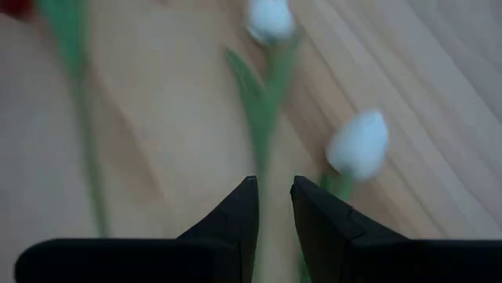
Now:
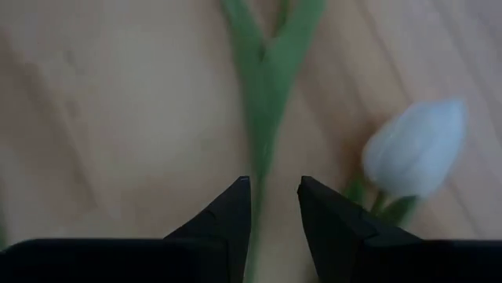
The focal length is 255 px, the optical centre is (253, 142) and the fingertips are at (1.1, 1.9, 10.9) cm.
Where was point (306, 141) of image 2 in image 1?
[292, 147]
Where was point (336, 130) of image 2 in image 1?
[310, 138]
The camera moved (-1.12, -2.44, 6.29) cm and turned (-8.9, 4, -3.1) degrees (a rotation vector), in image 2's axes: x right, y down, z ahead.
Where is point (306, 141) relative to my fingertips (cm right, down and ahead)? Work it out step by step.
Match in image 1: (292, 147)
Lens distortion: small
With the camera's turn undone = (292, 147) rotated by (8.9, -4, 3.1) degrees = (275, 109)
Shift in y = 109 - 141 = -32 px
Pixels from centre = 109 - 142 = -33 px
Depth = (focal length * move down - pixels from centre * move ahead) / shift = (255 * (-2.44) - (-33) * 6.29) / (-32) = (-622.2 - (-207.57)) / (-32) = -414.63 / (-32) = 13.0 cm
Right of the camera = (x - centre x) * depth / focal length = (306 - 253) * 13.0 / 255 = 2.7 cm
Down from the camera = (y - centre y) * depth / focal length = (141 - 142) * 13.0 / 255 = -0.1 cm
From the fingertips = (right, down, depth) - fingertips = (2.7, -0.1, 13.0) - (1.1, 1.9, 10.9) = (1.6, -2.0, 2.1) cm
If I closed now, would that point be between the fingertips? no
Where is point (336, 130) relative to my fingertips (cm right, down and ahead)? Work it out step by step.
Match in image 1: (310, 138)
Lens distortion: small
With the camera's turn undone = (310, 138) rotated by (8.9, -4, 3.1) degrees = (293, 101)
Shift in x = 293 - 336 = -43 px
Pixels from centre = 293 - 253 = 40 px
Depth = (focal length * move right - pixels from centre * move ahead) / shift = (255 * (-1.12) - 40 * 6.29) / (-43) = (-285.6 - 251.6) / (-43) = -537.2 / (-43) = 12.5 cm
Right of the camera = (x - centre x) * depth / focal length = (336 - 253) * 12.5 / 255 = 4.1 cm
Down from the camera = (y - centre y) * depth / focal length = (130 - 142) * 12.5 / 255 = -0.6 cm
From the fingertips = (right, down, depth) - fingertips = (4.1, -0.6, 12.5) - (1.1, 1.9, 10.9) = (3.0, -2.5, 1.6) cm
If I closed now, would that point be between the fingertips? no
